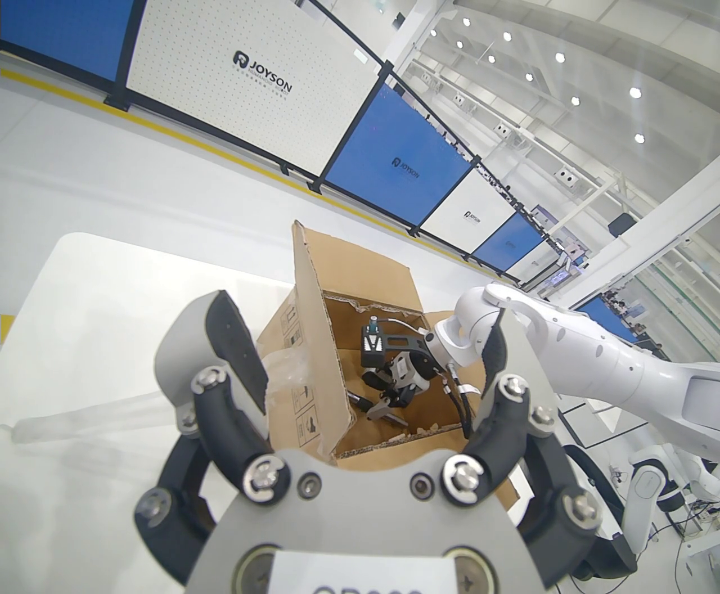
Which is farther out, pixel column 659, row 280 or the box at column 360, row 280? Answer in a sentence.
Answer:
Depth comparison of pixel column 659, row 280 and the box at column 360, row 280: the farther is pixel column 659, row 280.
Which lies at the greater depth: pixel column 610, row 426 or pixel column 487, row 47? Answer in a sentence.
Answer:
Comparing how far pixel column 610, row 426 and pixel column 487, row 47 are from the camera, the farther is pixel column 487, row 47.
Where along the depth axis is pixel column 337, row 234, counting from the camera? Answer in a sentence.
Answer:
From the lens, pixel column 337, row 234 is about 225cm away.
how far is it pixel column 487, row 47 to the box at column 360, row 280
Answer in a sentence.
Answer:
Pixel column 487, row 47 and the box at column 360, row 280 are 916cm apart.
